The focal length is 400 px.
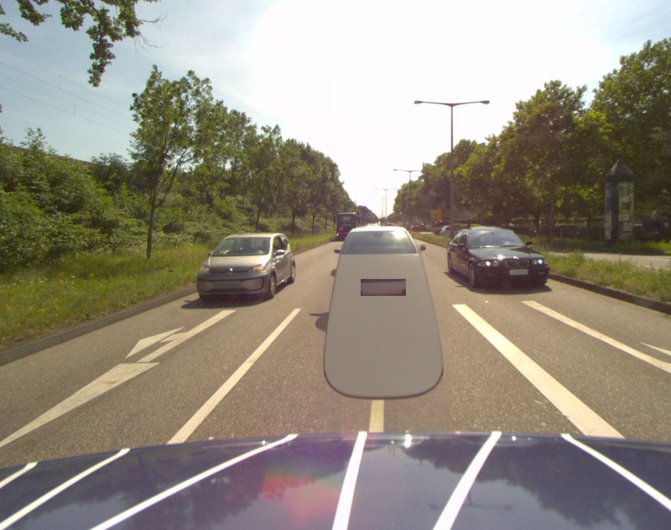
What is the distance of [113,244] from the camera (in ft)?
56.4

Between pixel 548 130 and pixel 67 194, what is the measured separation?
29912 millimetres

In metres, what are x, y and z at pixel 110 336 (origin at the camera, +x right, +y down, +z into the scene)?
(-3.69, 1.15, 6.96)

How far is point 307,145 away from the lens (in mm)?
41945

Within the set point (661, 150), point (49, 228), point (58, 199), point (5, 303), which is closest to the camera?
point (5, 303)

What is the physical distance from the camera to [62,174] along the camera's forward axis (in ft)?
59.7

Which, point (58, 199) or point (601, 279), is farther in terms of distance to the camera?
point (58, 199)

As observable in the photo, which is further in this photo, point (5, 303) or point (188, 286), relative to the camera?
point (188, 286)

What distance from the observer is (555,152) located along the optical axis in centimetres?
2820

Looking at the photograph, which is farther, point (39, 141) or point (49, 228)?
point (39, 141)

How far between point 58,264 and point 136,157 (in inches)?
695

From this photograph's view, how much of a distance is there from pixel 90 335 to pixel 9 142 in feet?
55.6

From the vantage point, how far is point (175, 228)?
75.4ft

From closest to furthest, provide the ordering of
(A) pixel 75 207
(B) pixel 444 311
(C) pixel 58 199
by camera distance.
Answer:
(B) pixel 444 311 → (C) pixel 58 199 → (A) pixel 75 207

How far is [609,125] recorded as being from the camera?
89.4 feet

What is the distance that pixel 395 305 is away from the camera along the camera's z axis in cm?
656

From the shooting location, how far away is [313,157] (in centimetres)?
4186

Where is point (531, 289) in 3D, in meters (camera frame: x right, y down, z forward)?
(4.74, 0.59, 9.24)

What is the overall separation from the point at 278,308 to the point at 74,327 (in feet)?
11.6

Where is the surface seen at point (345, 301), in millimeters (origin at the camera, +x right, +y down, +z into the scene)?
(181, 566, 6422)

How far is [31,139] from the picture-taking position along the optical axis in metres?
19.2

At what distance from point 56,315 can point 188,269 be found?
18.1ft

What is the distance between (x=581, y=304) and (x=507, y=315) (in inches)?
67.9
